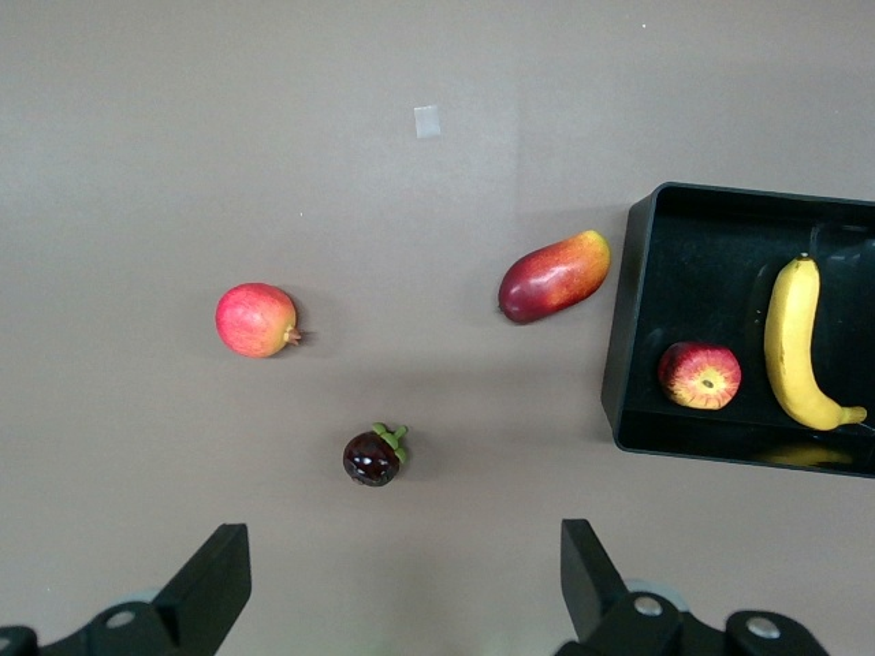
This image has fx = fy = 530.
Determine the left-right offset of the small round red-yellow apple near (697, 372) from the fingertips. In mm, please. Just the number. Positive means right. -> 254
Give me the range from the camera to the small round red-yellow apple near (697, 372). In mm, please. Just the number. -> 503
